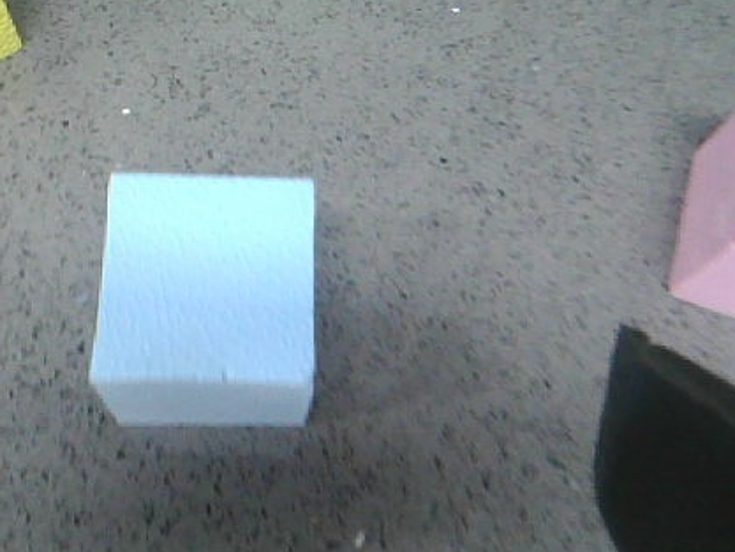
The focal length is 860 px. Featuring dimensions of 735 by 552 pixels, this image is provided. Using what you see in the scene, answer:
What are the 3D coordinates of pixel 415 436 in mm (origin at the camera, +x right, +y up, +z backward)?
(15, -52, -288)

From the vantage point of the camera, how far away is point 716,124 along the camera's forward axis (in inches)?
13.56

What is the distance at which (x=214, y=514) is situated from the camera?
0.891 ft

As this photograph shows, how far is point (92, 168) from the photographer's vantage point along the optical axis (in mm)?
306

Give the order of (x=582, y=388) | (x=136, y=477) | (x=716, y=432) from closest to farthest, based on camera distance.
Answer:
1. (x=716, y=432)
2. (x=136, y=477)
3. (x=582, y=388)

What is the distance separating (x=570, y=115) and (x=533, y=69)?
0.94 inches

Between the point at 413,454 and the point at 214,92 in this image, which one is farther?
the point at 214,92

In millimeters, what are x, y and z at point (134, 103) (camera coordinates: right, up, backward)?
(-88, 65, -318)

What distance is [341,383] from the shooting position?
11.45 inches

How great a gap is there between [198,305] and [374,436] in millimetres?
84

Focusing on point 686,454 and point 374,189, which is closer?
point 686,454

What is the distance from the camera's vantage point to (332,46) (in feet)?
1.108

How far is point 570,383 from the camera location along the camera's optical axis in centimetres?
30.1

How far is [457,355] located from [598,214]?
7.7cm

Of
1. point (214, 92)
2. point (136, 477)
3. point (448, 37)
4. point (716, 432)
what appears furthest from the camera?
point (448, 37)

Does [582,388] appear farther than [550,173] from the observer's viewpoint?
No

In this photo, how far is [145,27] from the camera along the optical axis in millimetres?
331

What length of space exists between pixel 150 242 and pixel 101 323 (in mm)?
26

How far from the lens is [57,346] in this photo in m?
0.283

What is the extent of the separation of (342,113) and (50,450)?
0.519 feet

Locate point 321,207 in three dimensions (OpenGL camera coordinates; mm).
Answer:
(-17, 25, -312)

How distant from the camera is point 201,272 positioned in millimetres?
235

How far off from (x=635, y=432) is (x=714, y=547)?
1.5 cm
